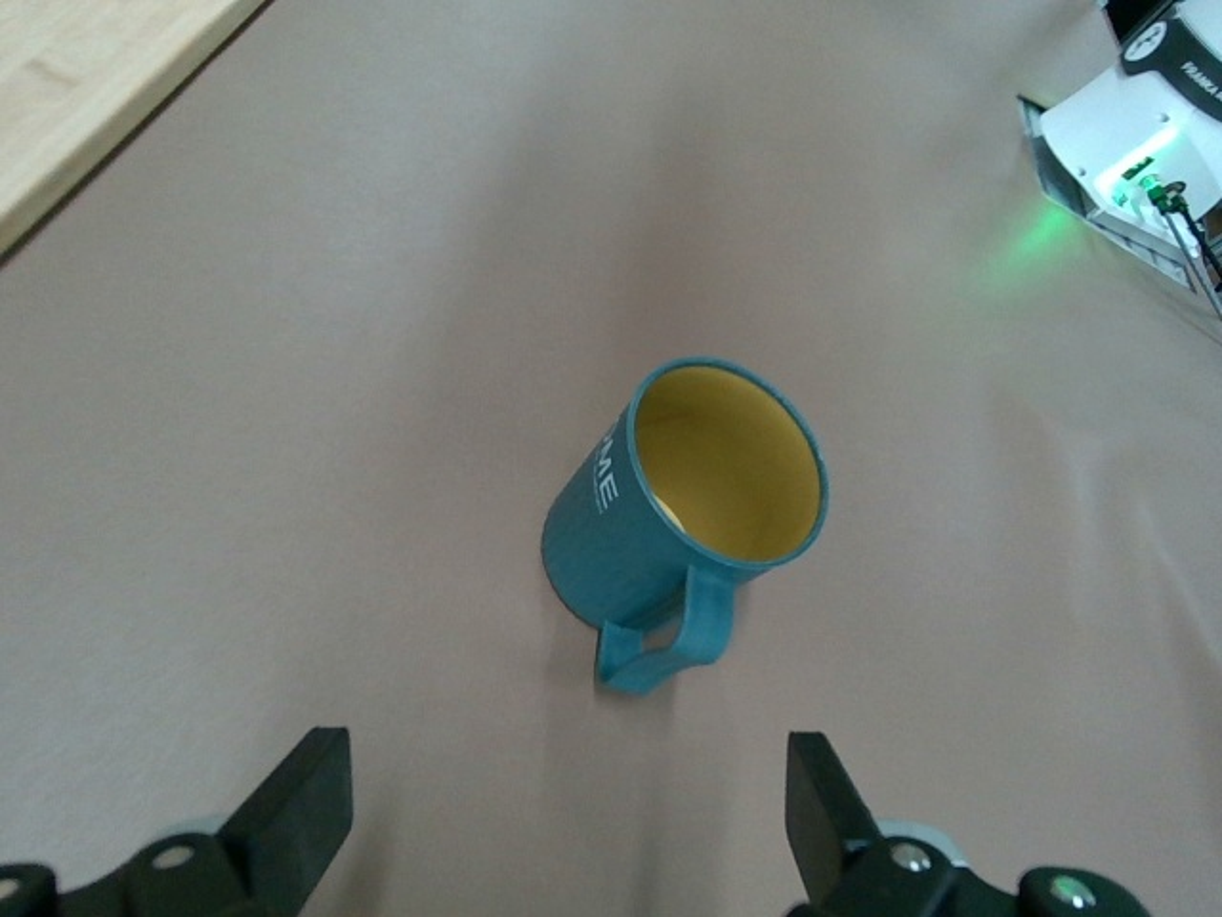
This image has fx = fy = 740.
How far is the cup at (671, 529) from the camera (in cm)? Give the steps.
Actual size ≈ 11.6 cm
Opposite edges: (593, 626), (781, 396)
Apparent size = √((781 - 593)² + (626 - 396)²) = 297 px
Distance from the camera = focal length · actual size / apparent size = 740 · 11.6 / 297 = 28.9 cm
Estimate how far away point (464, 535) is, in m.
0.304
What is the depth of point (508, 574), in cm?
30.4
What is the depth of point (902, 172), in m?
0.634
